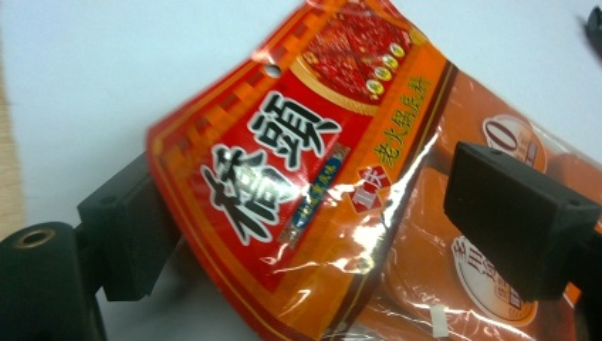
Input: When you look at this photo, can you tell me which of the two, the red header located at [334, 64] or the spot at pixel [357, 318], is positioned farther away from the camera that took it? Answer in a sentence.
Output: Ranking the red header located at [334, 64] and the spot at pixel [357, 318] by depth, the farther comes out as the red header located at [334, 64].
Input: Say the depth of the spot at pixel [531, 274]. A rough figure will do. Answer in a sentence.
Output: From the viewpoint of this photo, the spot at pixel [531, 274] is 70 millimetres away.
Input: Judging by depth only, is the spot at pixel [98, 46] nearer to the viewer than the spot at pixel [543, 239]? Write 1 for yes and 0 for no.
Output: 0
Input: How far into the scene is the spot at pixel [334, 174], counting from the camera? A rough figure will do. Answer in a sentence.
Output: The estimated depth of the spot at pixel [334, 174] from the camera is 119 millimetres.
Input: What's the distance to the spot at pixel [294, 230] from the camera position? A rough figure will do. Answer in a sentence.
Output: From where the picture was taken, the spot at pixel [294, 230] is about 105 millimetres away.
